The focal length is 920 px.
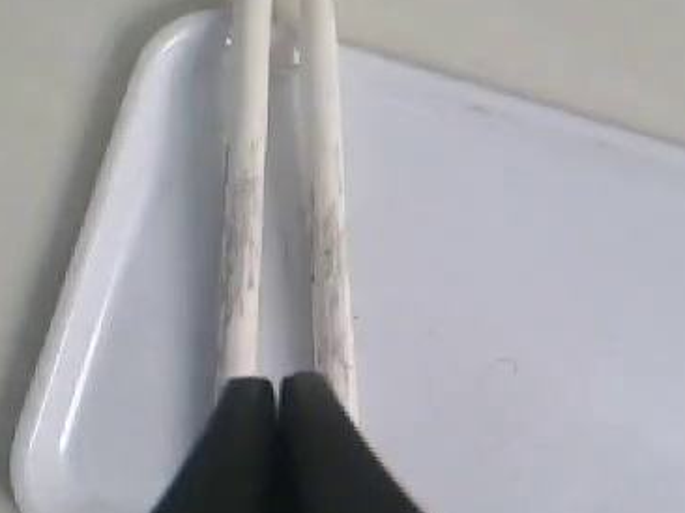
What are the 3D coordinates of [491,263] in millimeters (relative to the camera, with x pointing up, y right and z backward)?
(-2, 55, -348)

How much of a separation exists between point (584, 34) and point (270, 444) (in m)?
0.31

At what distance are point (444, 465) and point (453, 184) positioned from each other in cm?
10.1

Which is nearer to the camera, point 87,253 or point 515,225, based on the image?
point 87,253

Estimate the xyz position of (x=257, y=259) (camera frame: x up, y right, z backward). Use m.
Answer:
(-0.001, -0.031, -0.333)

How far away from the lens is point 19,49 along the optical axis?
0.33 m

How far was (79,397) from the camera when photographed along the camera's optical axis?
1.054ft

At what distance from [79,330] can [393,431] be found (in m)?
0.12

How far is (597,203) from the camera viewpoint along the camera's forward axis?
1.170 feet

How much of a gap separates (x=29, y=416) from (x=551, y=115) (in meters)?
0.22

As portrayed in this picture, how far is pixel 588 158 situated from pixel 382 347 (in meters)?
0.11

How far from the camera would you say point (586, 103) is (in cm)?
36.4

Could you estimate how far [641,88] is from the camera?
36.9cm

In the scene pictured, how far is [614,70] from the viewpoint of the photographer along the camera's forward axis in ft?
1.21

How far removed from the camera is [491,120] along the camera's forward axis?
1.153 feet

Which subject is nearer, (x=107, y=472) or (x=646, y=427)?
(x=107, y=472)

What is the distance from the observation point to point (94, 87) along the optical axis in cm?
33.3

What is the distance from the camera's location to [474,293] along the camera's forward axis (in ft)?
1.14

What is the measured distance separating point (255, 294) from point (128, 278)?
46 mm

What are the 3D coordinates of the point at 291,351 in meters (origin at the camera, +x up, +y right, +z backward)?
(-0.034, -0.019, -0.333)
